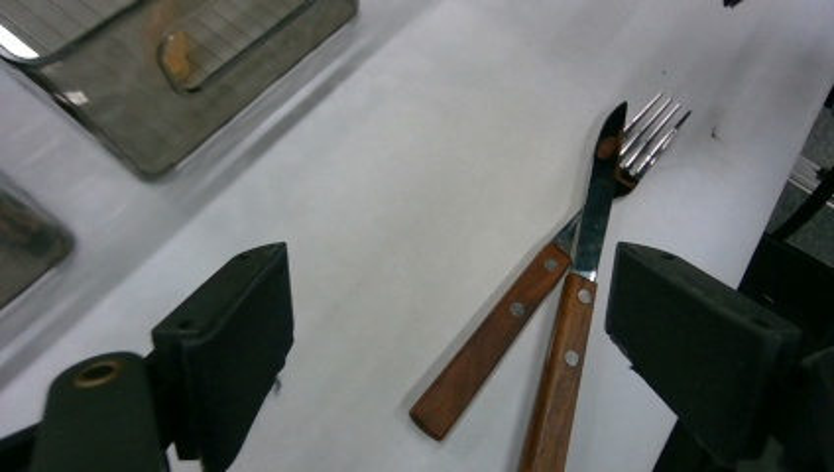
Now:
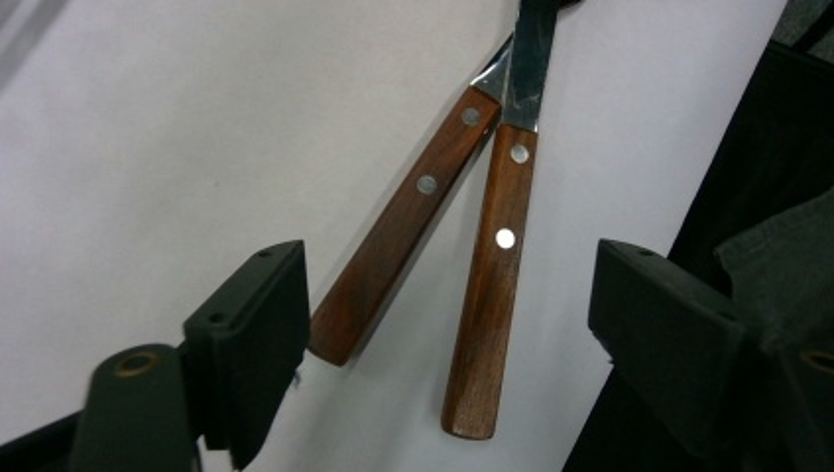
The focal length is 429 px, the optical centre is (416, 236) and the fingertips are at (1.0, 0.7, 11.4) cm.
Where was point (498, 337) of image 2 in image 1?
[563, 434]
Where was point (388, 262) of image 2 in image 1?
[486, 364]
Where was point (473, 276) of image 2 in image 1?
[544, 383]
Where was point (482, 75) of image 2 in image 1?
[559, 236]
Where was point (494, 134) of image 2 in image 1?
[563, 279]
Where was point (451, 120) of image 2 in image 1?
[536, 265]
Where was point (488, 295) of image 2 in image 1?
[556, 401]
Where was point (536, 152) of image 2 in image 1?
[595, 297]
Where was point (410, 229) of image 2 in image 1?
[503, 340]
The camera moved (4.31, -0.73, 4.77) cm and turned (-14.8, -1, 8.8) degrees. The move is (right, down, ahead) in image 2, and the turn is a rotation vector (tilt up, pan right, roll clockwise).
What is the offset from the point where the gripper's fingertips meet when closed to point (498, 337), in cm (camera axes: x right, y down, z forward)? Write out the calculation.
Same point in image 1: (563, 434)
Lens distortion: small
With the camera's turn undone = (563, 434) rotated by (14.8, 1, -8.8) degrees = (579, 290)
Disparity in x = 579 − 498 = 81 px
Pixels from centre = 579 − 416 = 163 px
Depth = (focal length × move right − pixels from centre × move ahead) / disparity = (429 × 4.31 − 163 × 4.77) / 81 = (1848.99 − 777.51) / 81 = 1071.48 / 81 = 13.2 cm
Right of the camera = (x − centre x) × depth / focal length = (498 − 416) × 13.2 / 429 = 2.5 cm
Down from the camera = (y − centre y) × depth / focal length = (337 − 236) × 13.2 / 429 = 3.1 cm
From the fingertips = (right, down, depth) − fingertips = (2.5, 3.1, 13.2) − (1.0, 0.7, 11.4) = (1.5, 2.4, 1.8) cm
Is that point where the fingertips would close? no
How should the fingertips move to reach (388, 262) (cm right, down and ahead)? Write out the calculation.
Same point in image 1: (486, 364)
Lens distortion: small
With the camera's turn undone = (486, 364) rotated by (14.8, 1, -8.8) degrees = (501, 238)
Disparity in x = 501 − 388 = 113 px
Pixels from centre = 501 − 416 = 85 px
Depth = (focal length × move right − pixels from centre × move ahead) / disparity = (429 × 4.31 − 85 × 4.77) / 113 = (1848.99 − 405.45) / 113 = 1443.54 / 113 = 12.8 cm
Right of the camera = (x − centre x) × depth / focal length = (388 − 416) × 12.8 / 429 = -0.8 cm
Down from the camera = (y − centre y) × depth / focal length = (262 − 236) × 12.8 / 429 = 0.8 cm
From the fingertips = (right, down, depth) − fingertips = (-0.8, 0.8, 12.8) − (1.0, 0.7, 11.4) = (-1.8, 0.1, 1.4) cm
Is that point where the fingertips would close? maybe
